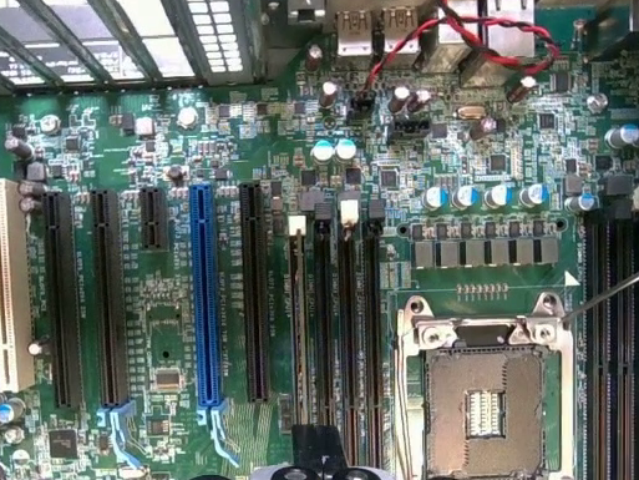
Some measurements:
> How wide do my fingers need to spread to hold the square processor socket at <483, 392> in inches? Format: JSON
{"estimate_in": 1.9}
